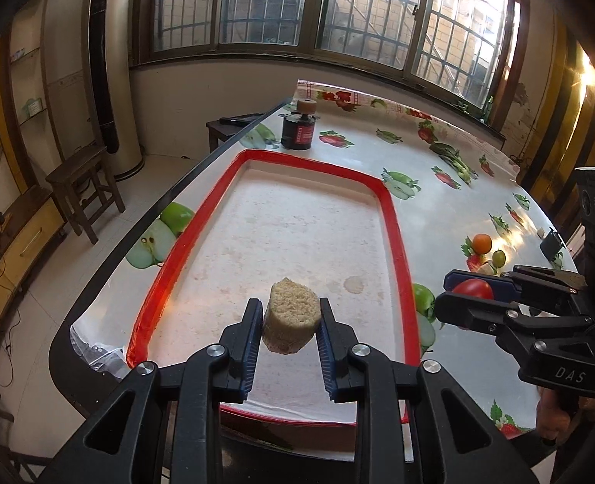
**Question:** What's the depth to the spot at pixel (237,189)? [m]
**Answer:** 0.288 meters.

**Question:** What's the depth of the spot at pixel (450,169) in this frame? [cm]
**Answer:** 49.9 centimeters.

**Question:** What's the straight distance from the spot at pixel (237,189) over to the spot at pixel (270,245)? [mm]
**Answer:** 101 millimeters.

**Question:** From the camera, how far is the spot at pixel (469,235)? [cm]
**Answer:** 31.6 centimeters.

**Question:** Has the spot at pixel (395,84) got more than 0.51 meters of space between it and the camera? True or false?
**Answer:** True.

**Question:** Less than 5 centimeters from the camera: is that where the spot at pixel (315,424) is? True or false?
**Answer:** False.

